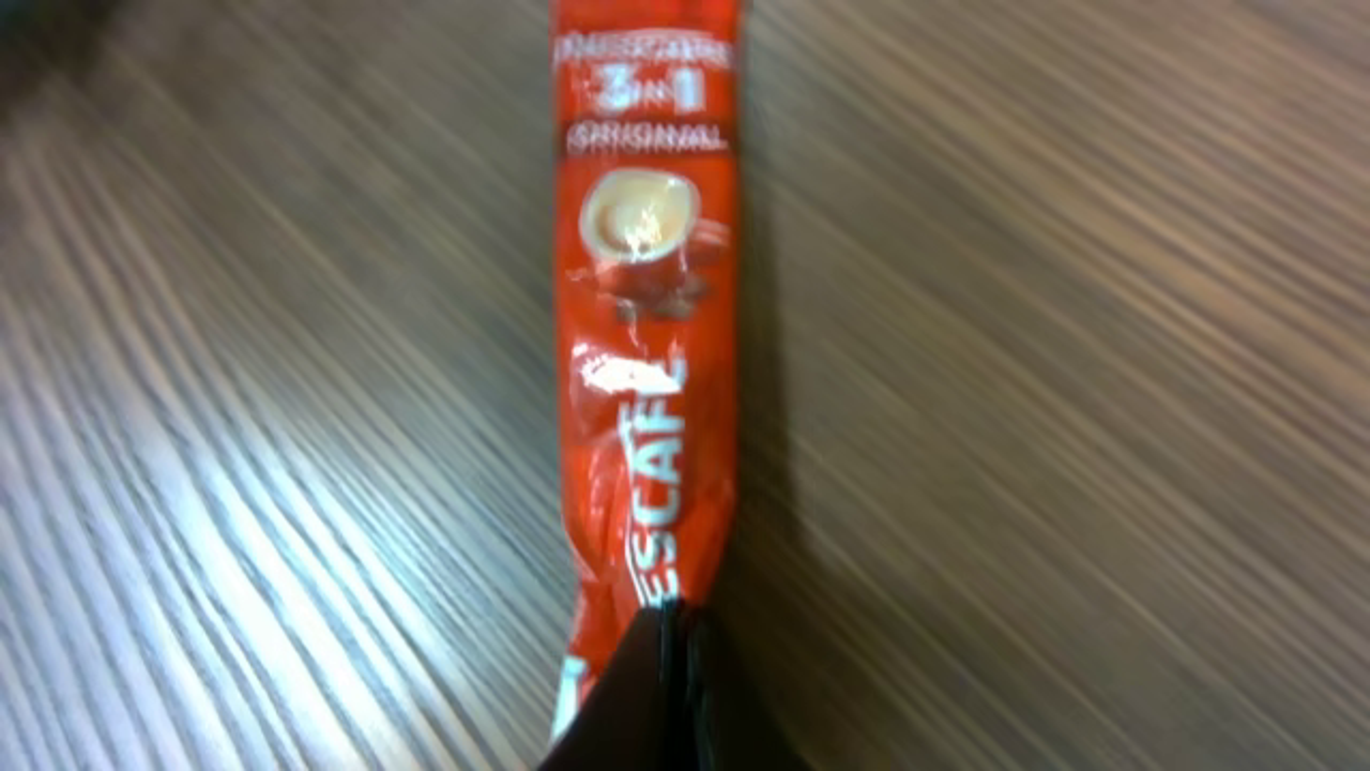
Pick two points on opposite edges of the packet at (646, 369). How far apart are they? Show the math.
Real span: about 2.8 cm
Edges: (559, 369), (735, 369)
Span in the image = 735 - 559 = 176 px
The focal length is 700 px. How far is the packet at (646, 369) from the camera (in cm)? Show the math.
Depth = focal length * real span / span in the image = 700 * 2.8 / 176 = 11.1 cm
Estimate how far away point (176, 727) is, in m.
0.127
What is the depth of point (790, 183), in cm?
12.2
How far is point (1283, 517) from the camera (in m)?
0.097
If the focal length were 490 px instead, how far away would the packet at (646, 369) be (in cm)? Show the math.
Depth = focal length * real span / span in the image = 490 * 2.8 / 176 = 7.8 cm
